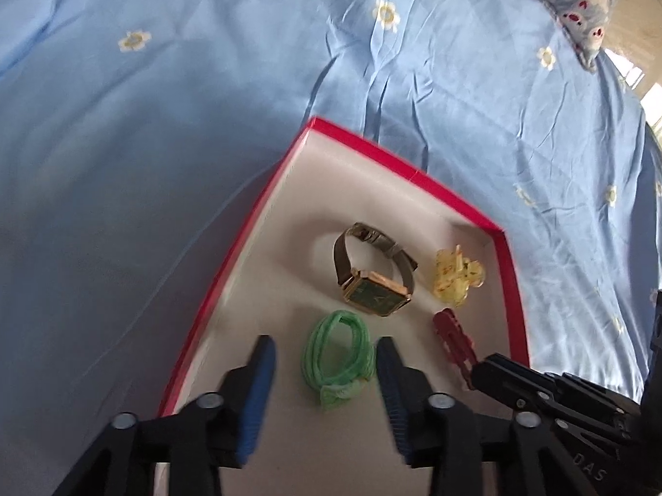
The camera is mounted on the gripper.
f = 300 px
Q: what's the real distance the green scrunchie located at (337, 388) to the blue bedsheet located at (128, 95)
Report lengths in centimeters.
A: 29.9 cm.
